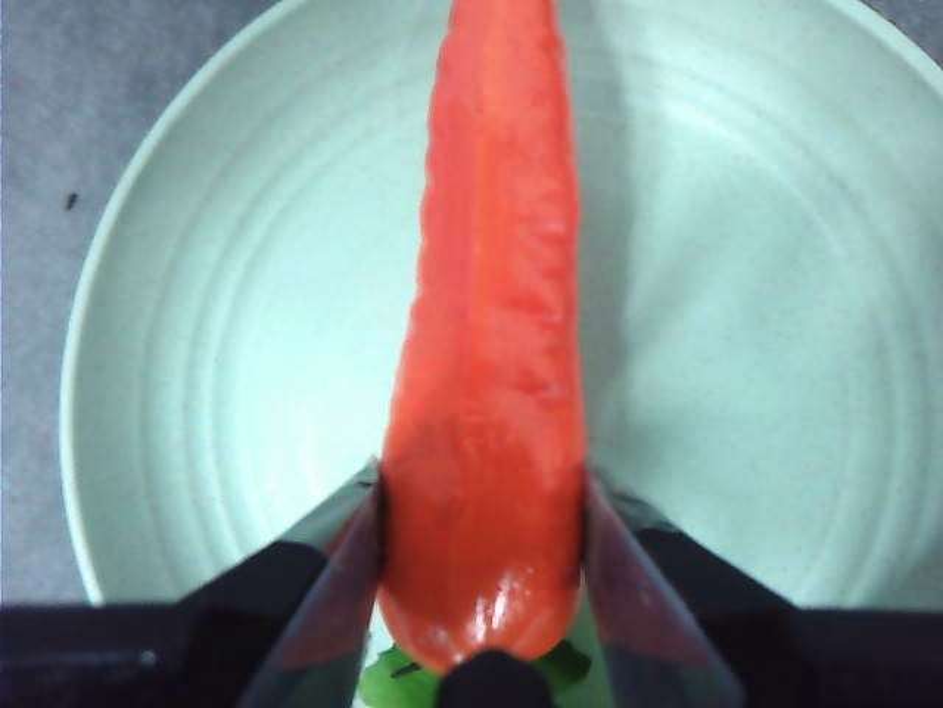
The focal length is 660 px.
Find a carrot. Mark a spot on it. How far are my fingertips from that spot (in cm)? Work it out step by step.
Where the fingertips would meet: pixel (482, 480), depth ≈ 13.4 cm
Carrot: pixel (486, 435), depth ≈ 11.3 cm
Forward = object depth - fingertip depth = 11.3 - 13.4 = -2.1 cm
Right of the fingertips ≈ 0.1 cm
Down from the fingertips ≈ -1.2 cm
Distance = sqrt(forward^2 + right^2 + down^2) = sqrt((-2.1)^2 + 0.1^2 + (-1.2)^2) = 2.4 cm
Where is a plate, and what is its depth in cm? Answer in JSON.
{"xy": [761, 146], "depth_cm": 14.4}
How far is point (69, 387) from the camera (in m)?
0.146
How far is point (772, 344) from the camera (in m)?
0.142
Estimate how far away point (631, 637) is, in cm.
10.1
